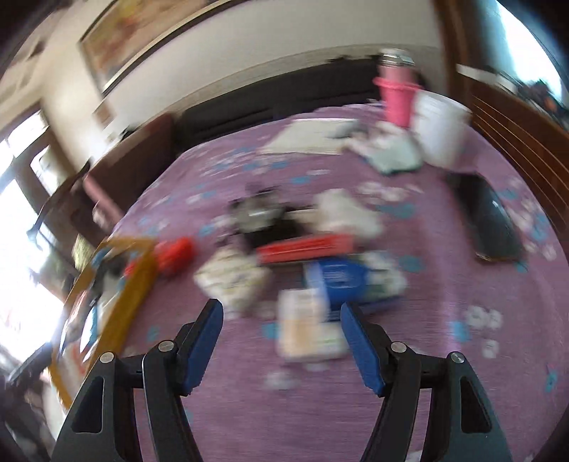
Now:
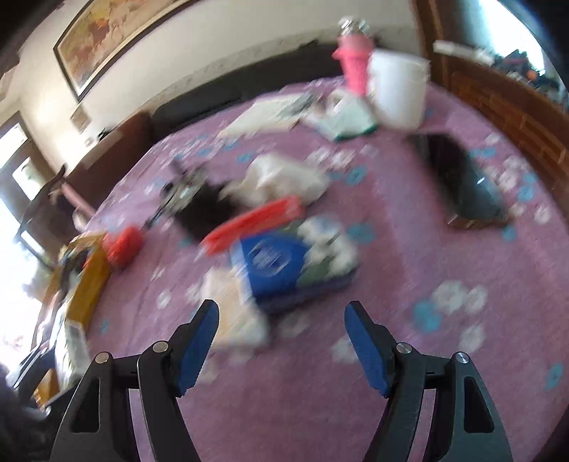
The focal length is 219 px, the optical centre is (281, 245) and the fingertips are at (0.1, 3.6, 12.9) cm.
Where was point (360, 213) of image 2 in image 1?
[408, 245]
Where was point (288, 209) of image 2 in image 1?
[352, 239]
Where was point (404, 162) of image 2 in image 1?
[444, 201]
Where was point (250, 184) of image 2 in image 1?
[319, 213]
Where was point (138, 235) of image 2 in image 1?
[192, 245]
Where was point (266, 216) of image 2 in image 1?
[332, 242]
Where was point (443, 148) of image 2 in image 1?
[475, 190]
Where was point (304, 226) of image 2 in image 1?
[366, 255]
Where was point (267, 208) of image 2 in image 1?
[333, 235]
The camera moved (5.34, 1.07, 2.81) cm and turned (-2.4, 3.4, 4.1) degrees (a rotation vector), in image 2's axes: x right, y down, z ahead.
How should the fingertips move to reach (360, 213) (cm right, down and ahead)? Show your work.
Same point in image 1: (408, 245)
Lens distortion: too large to triangulate
Depth ≈ 18.2 cm
Right of the camera ≈ 6.9 cm
Down from the camera ≈ -2.8 cm
Offset = (right, down, depth) - fingertips = (6.9, -2.8, 18.2) - (0.1, 3.6, 12.9) = (6.8, -6.4, 5.3) cm
Would the fingertips close on that exact spot? no
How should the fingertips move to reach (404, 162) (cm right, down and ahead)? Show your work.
Same point in image 1: (444, 201)
Lens distortion: large, but it mostly cancels out here
Corrected for the turn = (444, 201) rotated by (2.4, -3.4, -4.1) degrees = (422, 183)
Shift in y = 183 - 162 = 21 px
Pixels from centre = 183 - 245 = -62 px
Depth = (focal length * move down - pixels from centre * move ahead) / shift = (219 * 1.07 - (-62) * 2.81) / 21 = (234.33 - (-174.22)) / 21 = 408.55 / 21 = 19.5 cm
Right of the camera ≈ 13.2 cm
Down from the camera ≈ -8.8 cm
Offset = (right, down, depth) - fingertips = (13.2, -8.8, 19.5) - (0.1, 3.6, 12.9) = (13.1, -12.4, 6.6) cm
Would the fingertips close on that exact spot? no
